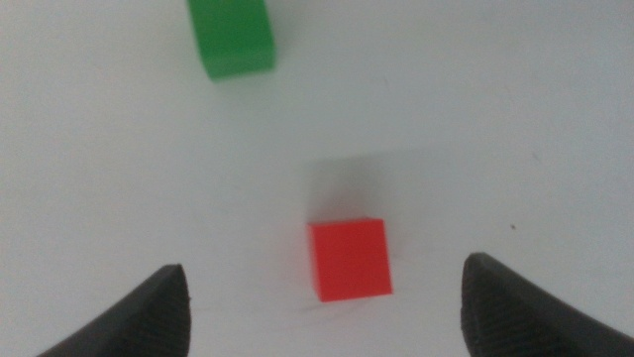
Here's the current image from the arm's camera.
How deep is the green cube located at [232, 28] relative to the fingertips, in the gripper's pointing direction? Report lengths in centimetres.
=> 20.3 cm
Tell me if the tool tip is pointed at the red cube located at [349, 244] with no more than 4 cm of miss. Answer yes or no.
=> No
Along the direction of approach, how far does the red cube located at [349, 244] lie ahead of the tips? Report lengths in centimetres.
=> 13.0 cm
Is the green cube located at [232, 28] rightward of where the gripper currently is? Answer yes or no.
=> No
